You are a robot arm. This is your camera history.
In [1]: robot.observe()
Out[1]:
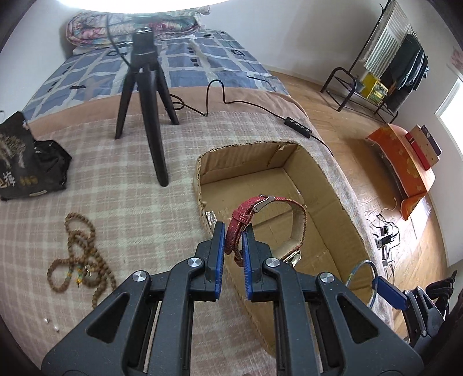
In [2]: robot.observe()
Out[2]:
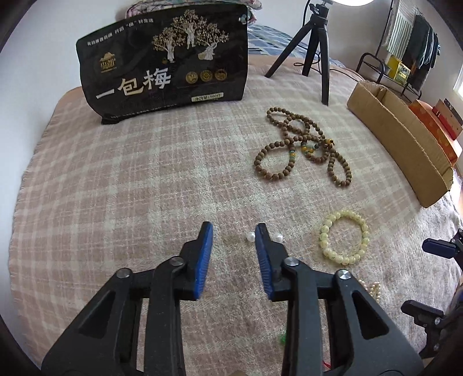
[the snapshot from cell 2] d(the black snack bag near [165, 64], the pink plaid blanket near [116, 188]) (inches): 6.6
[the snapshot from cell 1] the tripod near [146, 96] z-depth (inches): 6.5
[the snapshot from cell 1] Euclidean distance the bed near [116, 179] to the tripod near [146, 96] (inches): 5.1
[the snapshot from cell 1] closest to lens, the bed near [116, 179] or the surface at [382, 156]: bed near [116, 179]
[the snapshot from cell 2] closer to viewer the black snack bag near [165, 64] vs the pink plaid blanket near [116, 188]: pink plaid blanket
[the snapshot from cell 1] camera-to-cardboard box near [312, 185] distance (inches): 9.9
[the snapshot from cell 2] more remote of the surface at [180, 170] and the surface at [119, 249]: surface at [180, 170]
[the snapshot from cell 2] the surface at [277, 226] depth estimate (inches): 5.9
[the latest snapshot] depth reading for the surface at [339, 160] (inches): 7.7
